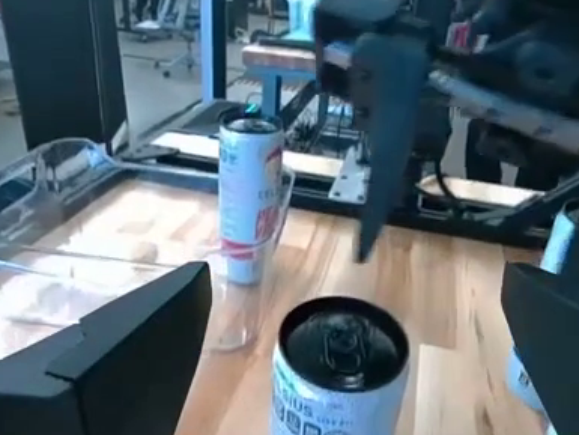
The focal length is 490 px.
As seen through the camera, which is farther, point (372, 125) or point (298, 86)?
point (298, 86)

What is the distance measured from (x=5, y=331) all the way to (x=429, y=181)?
0.53 metres

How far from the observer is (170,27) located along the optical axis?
4841mm

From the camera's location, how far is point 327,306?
212 mm

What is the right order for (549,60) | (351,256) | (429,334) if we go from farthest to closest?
(351,256)
(429,334)
(549,60)

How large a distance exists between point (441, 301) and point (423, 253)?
0.09 meters

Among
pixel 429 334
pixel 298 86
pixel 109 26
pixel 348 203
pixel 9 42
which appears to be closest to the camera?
pixel 429 334

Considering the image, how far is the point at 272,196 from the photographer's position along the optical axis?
42.4 centimetres

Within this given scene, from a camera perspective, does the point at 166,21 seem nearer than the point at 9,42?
No

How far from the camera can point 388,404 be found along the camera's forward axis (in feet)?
0.62

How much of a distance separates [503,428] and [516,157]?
0.796ft

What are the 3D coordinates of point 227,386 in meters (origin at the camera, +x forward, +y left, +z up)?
(0.376, 0.046, -0.127)

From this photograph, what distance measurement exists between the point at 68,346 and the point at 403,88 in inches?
5.41

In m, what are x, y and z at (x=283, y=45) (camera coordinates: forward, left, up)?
(1.753, 0.020, 0.622)

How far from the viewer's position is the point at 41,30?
249.1 cm

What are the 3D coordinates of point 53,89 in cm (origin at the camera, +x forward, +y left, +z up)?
(264.0, 125.2, 68.1)

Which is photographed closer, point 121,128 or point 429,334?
point 429,334

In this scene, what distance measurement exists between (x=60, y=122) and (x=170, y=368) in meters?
2.98

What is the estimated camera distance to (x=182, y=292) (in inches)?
3.58

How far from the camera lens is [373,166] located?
0.558 feet

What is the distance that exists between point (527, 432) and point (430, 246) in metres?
0.25

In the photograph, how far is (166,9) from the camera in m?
4.76

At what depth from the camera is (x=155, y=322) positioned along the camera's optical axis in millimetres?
81
